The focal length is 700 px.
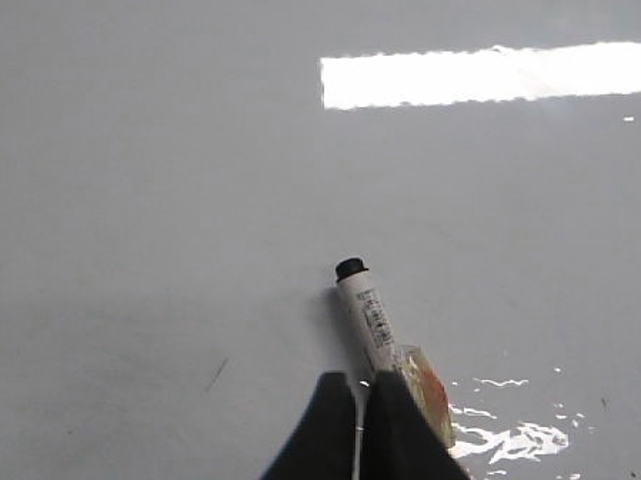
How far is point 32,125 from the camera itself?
345 millimetres

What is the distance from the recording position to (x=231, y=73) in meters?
0.35

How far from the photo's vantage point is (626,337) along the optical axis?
0.34 m

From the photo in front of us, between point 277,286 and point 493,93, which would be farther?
point 493,93

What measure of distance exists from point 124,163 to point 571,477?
255 millimetres

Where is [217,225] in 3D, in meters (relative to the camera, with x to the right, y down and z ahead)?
(-0.049, -0.007, 0.339)

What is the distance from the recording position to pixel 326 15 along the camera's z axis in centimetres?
36.3

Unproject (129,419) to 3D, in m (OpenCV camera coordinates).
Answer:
(-0.084, 0.079, 0.319)

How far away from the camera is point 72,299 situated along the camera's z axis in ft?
1.08

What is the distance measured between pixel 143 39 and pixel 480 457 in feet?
0.85

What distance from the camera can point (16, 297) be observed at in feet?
1.08

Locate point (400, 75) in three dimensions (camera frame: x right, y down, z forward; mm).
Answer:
(41, -85, 358)

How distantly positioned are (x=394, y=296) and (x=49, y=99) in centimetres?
19.1

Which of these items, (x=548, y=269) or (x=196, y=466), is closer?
(x=196, y=466)

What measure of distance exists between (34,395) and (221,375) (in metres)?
0.08

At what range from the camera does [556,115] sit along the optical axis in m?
0.36

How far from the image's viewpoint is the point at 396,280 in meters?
0.34

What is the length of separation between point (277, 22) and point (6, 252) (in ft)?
0.56

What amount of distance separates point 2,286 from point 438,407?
0.20 metres

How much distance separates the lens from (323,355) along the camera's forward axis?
1.074 ft

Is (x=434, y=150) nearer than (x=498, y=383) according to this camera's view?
No
